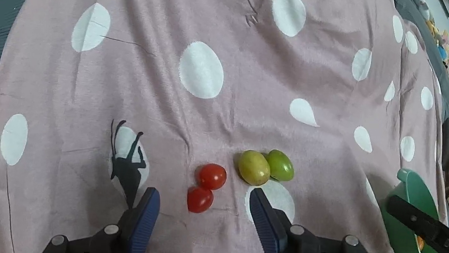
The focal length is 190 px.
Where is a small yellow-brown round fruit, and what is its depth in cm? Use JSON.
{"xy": [253, 165], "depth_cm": 21.3}
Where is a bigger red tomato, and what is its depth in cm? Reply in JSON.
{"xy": [211, 176], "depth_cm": 20.1}
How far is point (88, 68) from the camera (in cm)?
18.8
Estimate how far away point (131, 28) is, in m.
0.190
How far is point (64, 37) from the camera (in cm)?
18.0
